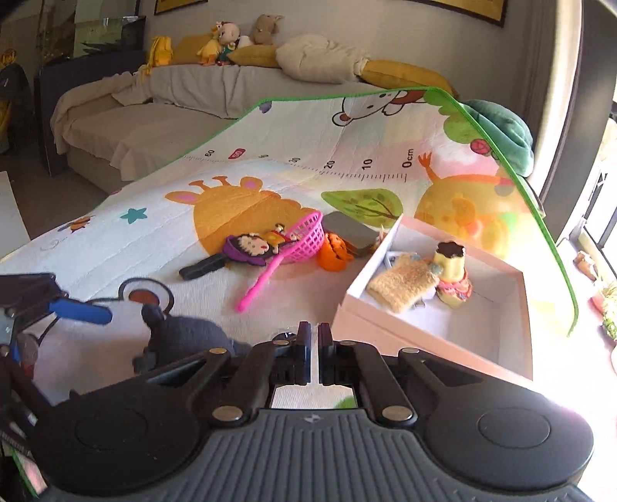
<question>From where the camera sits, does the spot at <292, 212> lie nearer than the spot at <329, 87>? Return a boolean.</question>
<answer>true</answer>
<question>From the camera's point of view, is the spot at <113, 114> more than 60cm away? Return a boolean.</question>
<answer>true</answer>
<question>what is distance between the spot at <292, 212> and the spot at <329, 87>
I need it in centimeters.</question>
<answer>It's about 88.0cm.</answer>
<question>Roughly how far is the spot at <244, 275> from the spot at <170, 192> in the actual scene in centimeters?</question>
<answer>It's about 23.6cm.</answer>
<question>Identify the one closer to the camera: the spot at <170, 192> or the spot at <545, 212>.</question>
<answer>The spot at <170, 192>.</answer>
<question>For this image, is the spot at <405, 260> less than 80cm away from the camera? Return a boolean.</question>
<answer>true</answer>
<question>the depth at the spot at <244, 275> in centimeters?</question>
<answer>That's 32.9cm.</answer>
